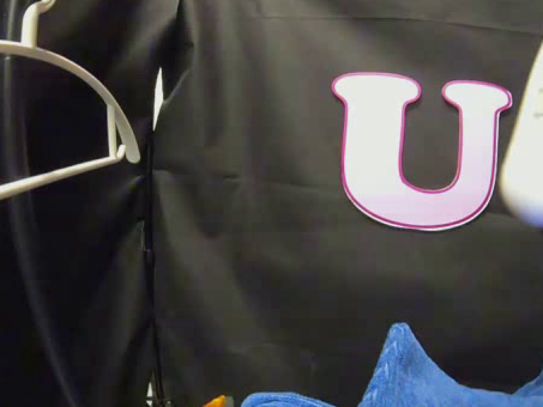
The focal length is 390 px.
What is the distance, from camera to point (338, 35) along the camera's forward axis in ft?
2.07

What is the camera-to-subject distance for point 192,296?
0.71 m

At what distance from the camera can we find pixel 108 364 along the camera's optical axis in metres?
0.65

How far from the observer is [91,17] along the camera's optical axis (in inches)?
17.92

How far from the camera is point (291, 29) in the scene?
64.8cm

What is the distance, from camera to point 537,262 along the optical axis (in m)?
0.54

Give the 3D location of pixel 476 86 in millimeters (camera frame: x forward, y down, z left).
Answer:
(570, -234, -357)

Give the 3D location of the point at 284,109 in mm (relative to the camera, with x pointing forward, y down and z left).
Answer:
(672, -193, -25)

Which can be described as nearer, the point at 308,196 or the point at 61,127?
the point at 61,127

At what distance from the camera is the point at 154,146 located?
675mm

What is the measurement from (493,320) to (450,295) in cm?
10.5

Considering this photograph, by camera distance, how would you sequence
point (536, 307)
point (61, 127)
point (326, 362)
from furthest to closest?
point (326, 362) > point (536, 307) > point (61, 127)

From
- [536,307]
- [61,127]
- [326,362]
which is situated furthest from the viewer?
[326,362]

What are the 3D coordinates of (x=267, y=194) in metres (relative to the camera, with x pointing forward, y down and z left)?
(0.688, -0.019, 0.006)

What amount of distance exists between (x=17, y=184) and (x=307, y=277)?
0.57m

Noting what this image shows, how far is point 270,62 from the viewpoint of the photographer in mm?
665

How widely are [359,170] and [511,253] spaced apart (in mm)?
315

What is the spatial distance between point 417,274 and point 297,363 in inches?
12.29

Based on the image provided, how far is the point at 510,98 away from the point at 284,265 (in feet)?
1.76

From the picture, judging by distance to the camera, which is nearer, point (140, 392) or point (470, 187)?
point (470, 187)

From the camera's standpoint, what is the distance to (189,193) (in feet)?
2.27

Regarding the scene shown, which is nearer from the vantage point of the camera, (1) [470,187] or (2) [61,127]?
(2) [61,127]

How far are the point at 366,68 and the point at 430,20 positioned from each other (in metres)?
0.17
